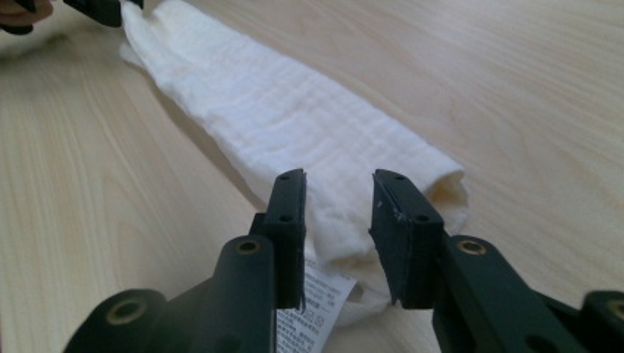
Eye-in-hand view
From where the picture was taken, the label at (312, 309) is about 11.1 cm away.
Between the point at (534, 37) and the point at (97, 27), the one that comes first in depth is the point at (534, 37).
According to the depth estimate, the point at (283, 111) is 18.3 cm from the camera.
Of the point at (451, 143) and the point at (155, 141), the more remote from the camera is the point at (155, 141).
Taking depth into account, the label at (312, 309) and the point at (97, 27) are 35.4 cm apart.
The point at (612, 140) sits 14.4 cm from the camera.
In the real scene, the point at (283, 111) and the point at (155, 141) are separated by 8.9 cm, point to point.
